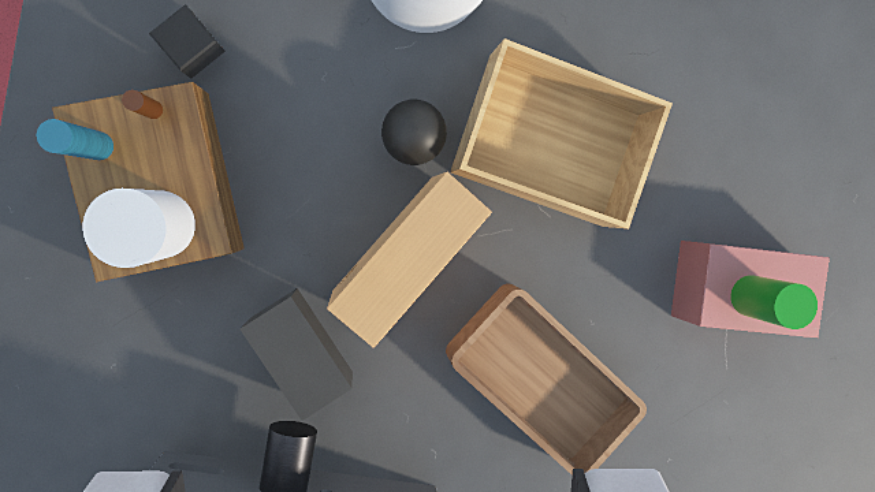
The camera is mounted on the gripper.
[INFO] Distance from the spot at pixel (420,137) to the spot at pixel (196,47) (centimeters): 14.9
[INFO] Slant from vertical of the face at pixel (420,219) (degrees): 89
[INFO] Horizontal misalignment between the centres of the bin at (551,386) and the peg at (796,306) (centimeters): 14.7
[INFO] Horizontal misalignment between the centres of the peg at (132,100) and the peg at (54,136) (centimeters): 3.8
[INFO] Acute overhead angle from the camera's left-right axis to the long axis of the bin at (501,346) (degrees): 43
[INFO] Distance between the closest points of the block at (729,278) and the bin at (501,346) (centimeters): 6.2
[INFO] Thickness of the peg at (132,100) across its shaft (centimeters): 1.1
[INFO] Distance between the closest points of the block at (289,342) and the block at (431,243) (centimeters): 1.9
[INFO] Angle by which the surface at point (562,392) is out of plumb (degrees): 90
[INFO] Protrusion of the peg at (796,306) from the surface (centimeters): 4.8
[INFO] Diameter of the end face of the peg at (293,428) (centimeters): 3.0
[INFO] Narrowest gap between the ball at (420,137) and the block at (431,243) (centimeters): 1.0
